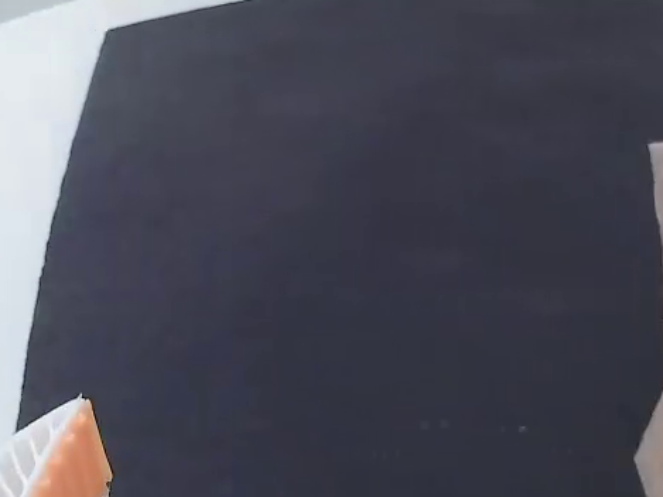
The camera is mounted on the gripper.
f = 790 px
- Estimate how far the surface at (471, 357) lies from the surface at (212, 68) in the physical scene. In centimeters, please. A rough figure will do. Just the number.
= 44
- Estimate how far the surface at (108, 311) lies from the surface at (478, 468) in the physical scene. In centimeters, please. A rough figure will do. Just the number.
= 29
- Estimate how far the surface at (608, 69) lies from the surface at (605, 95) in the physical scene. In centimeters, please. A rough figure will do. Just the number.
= 5
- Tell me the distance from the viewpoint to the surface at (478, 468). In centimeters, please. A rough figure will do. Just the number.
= 43
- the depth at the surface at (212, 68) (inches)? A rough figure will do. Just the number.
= 31
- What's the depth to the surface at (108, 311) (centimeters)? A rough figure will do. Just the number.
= 55
